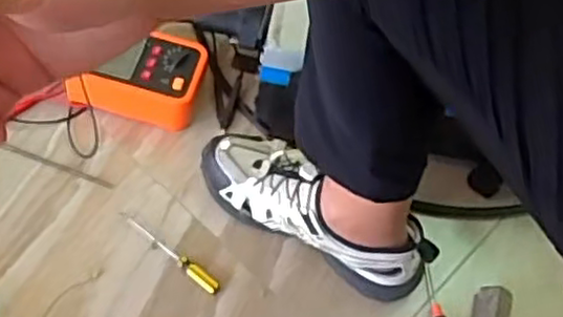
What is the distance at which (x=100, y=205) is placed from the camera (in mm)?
864

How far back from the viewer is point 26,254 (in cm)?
82.8

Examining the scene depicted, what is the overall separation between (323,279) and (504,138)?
400mm

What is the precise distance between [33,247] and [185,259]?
0.585ft

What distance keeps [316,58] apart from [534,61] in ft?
0.69

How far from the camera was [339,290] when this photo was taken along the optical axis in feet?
2.77

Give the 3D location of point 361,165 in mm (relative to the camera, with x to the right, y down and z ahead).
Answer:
(70, 6, 663)

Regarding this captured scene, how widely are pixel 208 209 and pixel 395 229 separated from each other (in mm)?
233

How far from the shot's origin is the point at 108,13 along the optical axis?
323 millimetres

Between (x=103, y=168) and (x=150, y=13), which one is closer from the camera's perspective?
(x=150, y=13)

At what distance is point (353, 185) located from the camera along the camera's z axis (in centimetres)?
68.5

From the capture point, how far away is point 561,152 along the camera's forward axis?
1.573 feet

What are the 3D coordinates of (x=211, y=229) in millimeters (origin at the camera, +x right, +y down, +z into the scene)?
(-85, 83, 868)

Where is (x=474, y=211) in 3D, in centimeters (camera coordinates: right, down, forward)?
(23.3, 6.3, 91.7)

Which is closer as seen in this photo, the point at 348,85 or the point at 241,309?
the point at 348,85

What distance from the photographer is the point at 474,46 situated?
47.3 cm

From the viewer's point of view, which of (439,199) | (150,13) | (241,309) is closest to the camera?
(150,13)

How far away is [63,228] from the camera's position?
0.85 meters

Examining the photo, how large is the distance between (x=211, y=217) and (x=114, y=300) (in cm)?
15.0

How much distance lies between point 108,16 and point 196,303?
21.30 inches

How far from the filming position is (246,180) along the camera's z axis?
0.83m

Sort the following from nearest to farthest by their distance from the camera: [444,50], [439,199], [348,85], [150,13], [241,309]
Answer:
1. [150,13]
2. [444,50]
3. [348,85]
4. [241,309]
5. [439,199]

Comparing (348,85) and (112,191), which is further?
(112,191)
